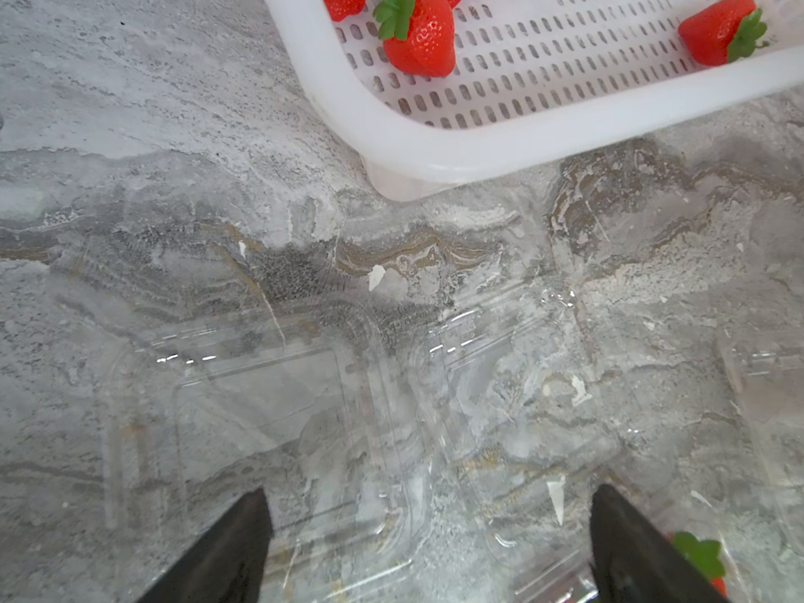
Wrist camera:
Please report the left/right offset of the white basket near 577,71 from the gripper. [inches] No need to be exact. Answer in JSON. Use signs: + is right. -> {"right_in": 4}
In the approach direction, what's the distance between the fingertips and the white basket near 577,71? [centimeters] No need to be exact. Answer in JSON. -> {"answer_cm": 21}
